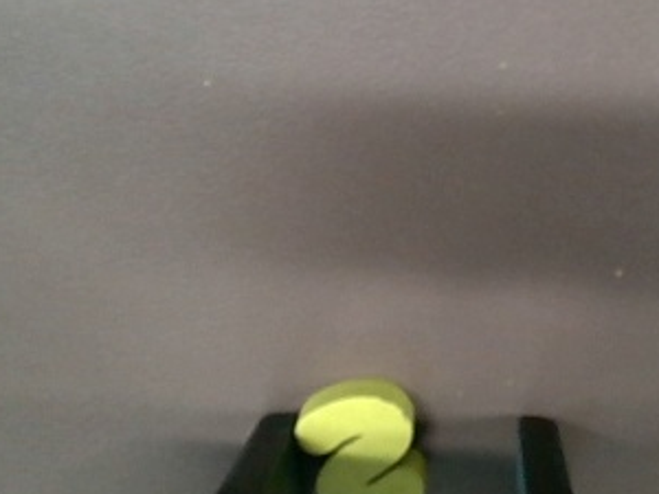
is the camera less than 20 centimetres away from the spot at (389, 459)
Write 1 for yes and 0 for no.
1
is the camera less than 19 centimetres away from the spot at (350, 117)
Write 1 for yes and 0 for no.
1
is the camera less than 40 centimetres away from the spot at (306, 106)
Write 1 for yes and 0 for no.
1
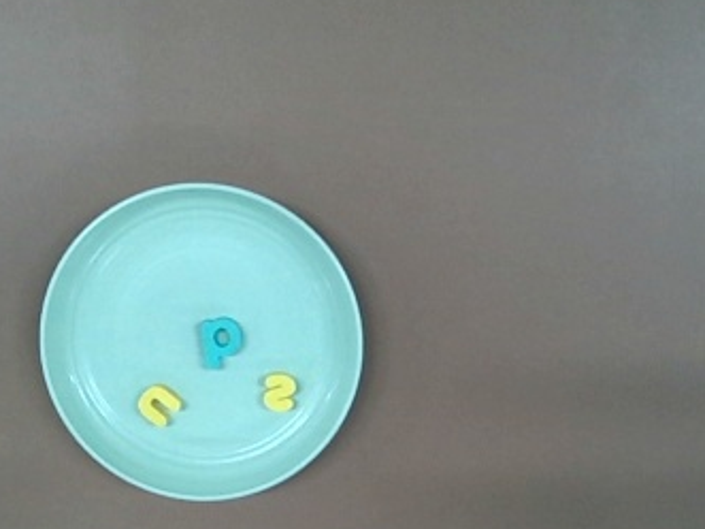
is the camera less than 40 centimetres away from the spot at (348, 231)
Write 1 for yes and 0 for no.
0
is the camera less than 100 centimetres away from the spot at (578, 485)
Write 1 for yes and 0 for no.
1
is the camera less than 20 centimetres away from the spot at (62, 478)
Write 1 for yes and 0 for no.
0
